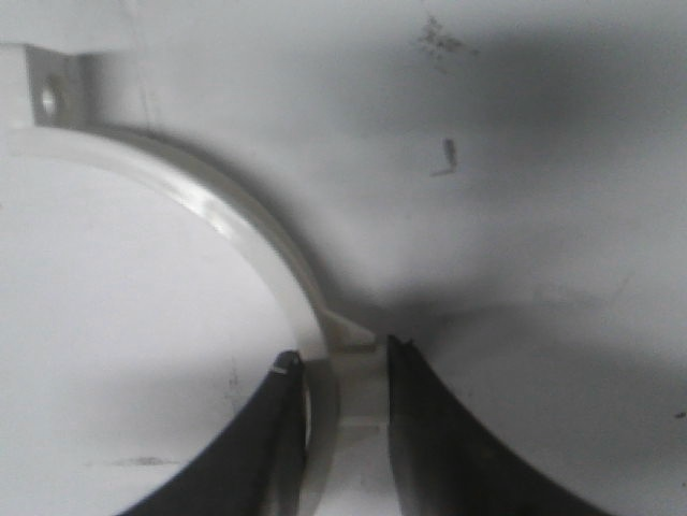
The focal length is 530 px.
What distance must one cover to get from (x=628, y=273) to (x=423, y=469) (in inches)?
3.07

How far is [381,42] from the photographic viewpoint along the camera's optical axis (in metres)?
0.12

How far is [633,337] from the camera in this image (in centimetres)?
13.0

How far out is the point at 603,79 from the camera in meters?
0.12

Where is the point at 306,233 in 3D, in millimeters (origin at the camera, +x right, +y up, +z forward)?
(-8, 3, 128)

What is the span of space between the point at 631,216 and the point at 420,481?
8.2 centimetres

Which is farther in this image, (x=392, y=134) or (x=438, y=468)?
(x=392, y=134)

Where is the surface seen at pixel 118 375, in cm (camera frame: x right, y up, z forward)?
(-5.7, -3.3, 13.6)

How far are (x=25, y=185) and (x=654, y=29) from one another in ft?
0.49

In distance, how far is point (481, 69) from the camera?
0.12 meters

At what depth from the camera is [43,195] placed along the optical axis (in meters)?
0.13

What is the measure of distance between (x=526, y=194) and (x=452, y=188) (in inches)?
0.68

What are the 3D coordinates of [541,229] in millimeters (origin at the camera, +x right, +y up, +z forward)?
(48, 4, 126)

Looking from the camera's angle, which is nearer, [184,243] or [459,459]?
[459,459]

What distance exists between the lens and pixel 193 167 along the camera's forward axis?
11.7cm

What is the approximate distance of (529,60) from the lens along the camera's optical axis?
0.12 meters

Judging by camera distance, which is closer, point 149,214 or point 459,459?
point 459,459

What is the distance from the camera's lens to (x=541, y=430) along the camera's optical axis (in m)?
0.14

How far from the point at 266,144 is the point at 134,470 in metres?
0.09

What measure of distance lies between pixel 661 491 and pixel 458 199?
3.67 inches

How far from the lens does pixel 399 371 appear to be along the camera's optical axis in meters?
0.10
